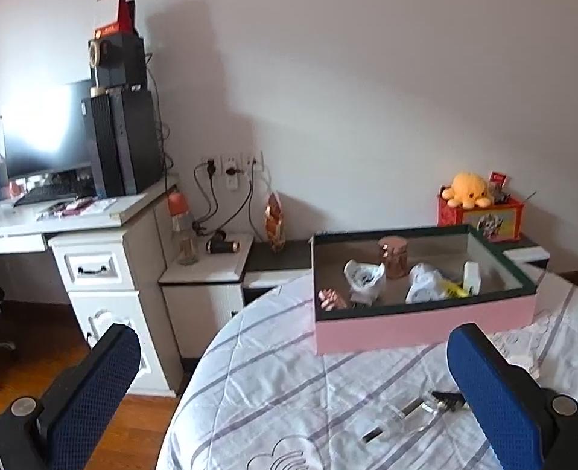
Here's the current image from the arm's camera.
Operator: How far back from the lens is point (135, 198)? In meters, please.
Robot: 1.15 meters.
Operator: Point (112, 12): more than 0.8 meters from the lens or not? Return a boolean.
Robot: True
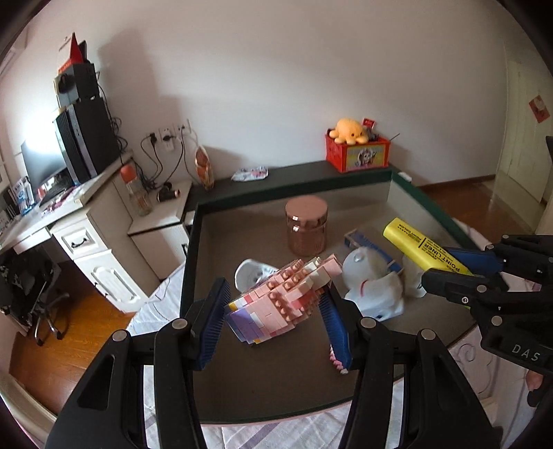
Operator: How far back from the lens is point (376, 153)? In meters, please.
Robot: 1.00 meters.
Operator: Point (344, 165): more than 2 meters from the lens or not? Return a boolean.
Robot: False
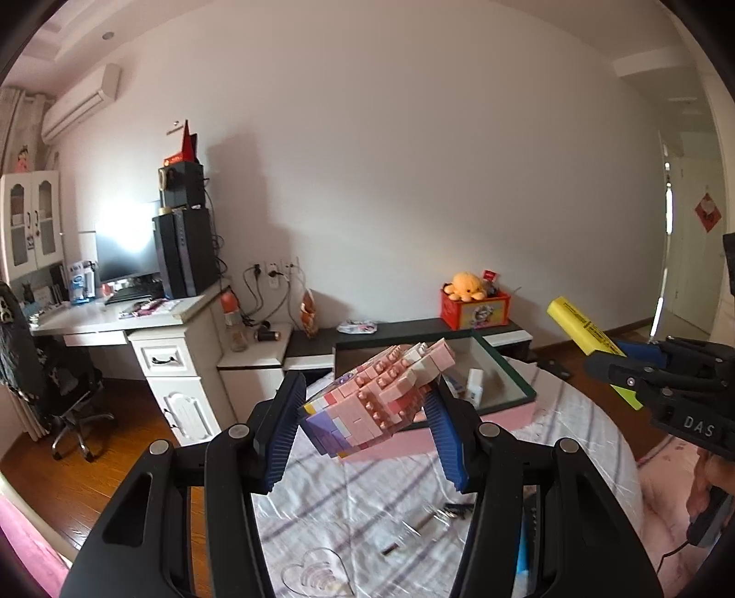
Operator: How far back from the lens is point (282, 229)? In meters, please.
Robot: 1.31 meters.
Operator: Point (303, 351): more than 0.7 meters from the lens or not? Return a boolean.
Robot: True
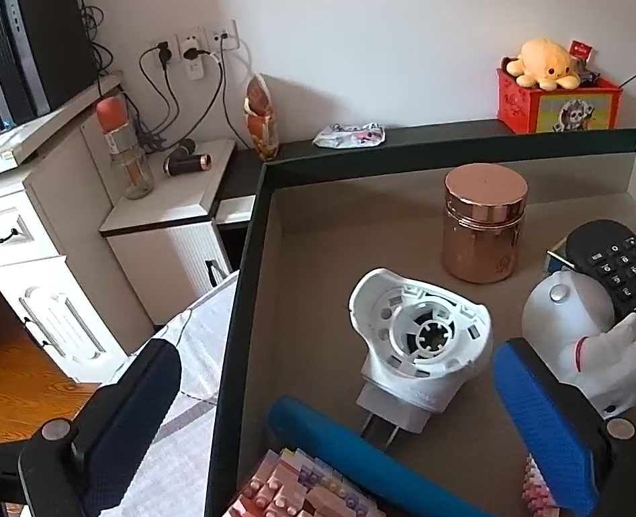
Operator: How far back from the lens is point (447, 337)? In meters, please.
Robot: 0.14 meters.
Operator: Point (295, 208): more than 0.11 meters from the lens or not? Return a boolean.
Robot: True
